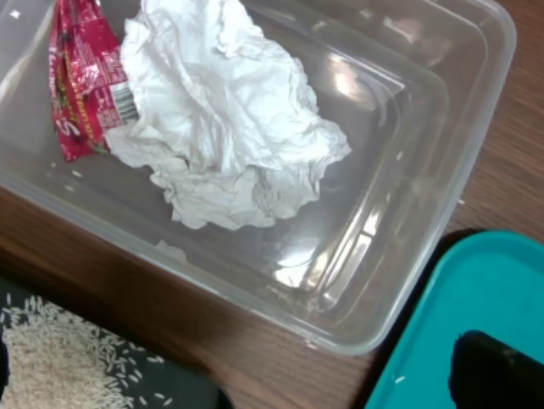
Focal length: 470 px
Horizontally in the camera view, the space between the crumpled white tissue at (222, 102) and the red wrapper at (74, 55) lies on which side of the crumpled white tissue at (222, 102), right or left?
Left.
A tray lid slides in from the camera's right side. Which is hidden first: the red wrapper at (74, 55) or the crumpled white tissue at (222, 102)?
The crumpled white tissue.
